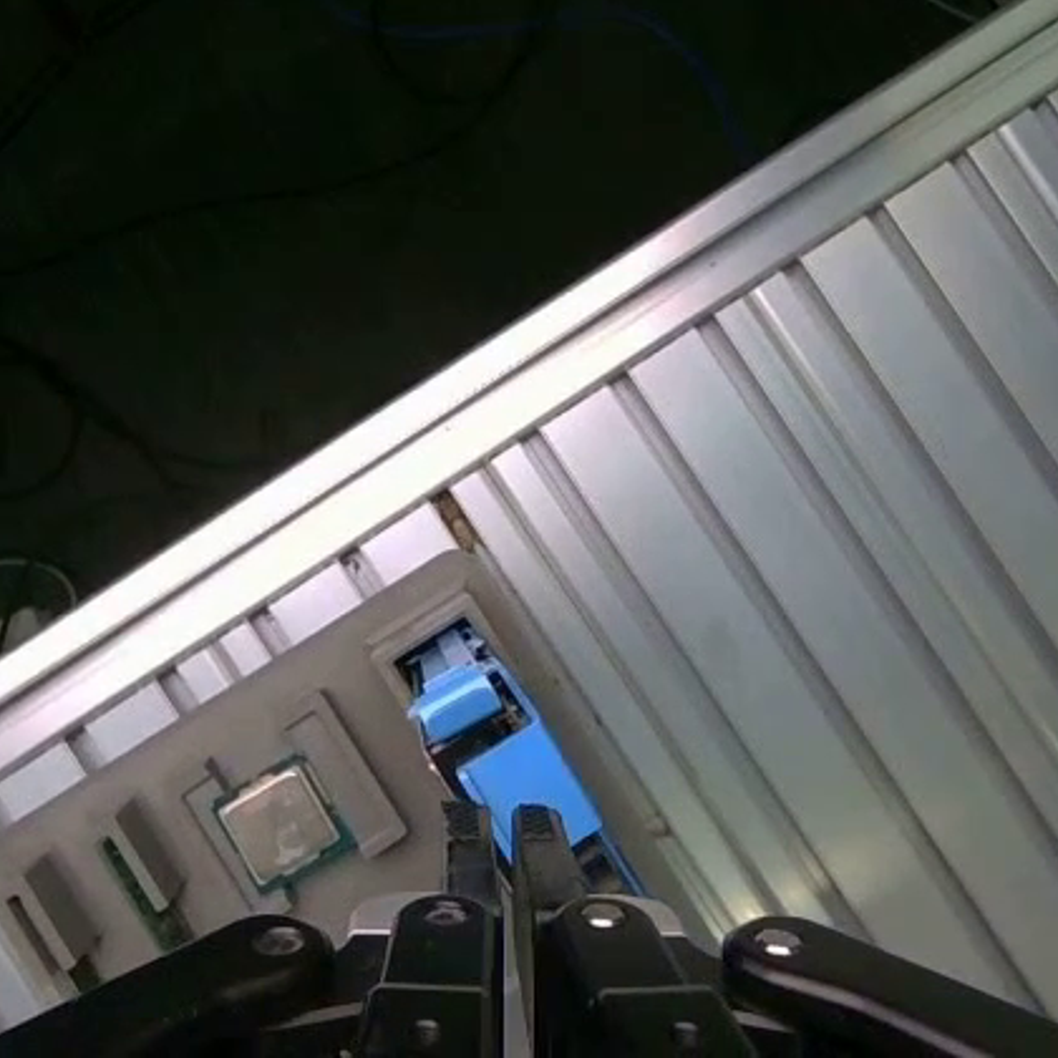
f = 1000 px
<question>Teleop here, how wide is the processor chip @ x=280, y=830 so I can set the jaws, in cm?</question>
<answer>3.3</answer>
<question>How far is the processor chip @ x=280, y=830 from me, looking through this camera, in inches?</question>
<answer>13.4</answer>
